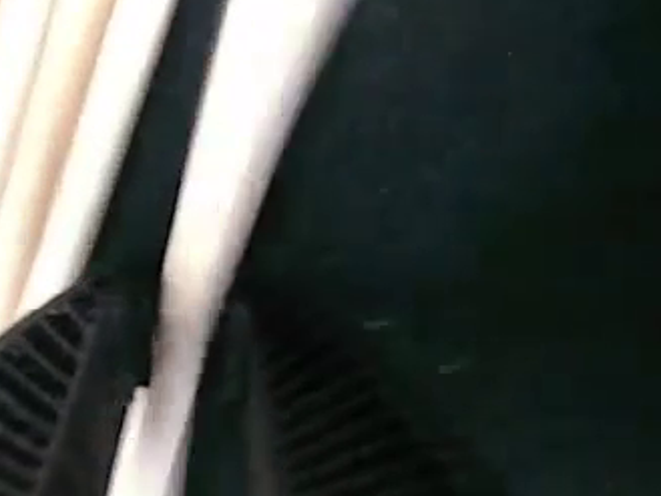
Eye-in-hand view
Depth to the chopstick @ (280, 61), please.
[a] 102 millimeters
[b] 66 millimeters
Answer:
[a] 102 millimeters
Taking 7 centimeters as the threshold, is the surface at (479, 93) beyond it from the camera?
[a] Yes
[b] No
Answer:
[a] Yes
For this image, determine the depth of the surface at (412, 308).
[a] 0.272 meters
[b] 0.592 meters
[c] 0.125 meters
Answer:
[c] 0.125 meters
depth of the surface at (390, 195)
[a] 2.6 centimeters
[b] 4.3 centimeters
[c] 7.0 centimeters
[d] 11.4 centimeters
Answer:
[d] 11.4 centimeters
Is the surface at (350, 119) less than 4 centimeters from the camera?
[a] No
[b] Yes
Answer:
[a] No
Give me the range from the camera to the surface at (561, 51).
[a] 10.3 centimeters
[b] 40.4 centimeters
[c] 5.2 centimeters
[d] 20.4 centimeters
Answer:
[a] 10.3 centimeters
